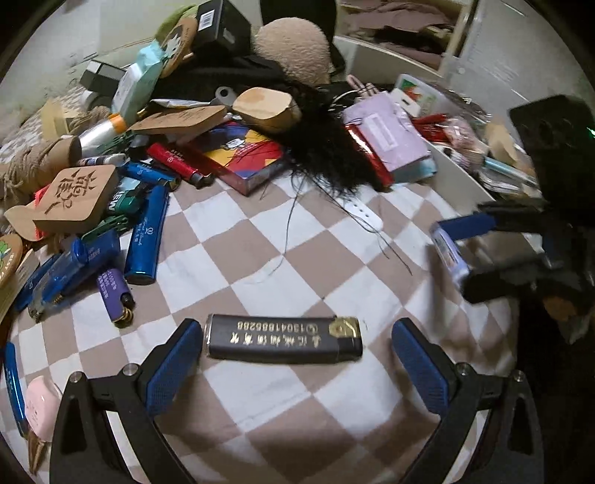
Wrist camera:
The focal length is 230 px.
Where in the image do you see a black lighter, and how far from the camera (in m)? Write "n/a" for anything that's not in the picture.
(x=285, y=340), 0.106 metres
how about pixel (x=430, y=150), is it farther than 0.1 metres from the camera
Yes
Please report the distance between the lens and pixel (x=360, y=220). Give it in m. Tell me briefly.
In this image, the depth of pixel (x=360, y=220) is roughly 0.172 metres.
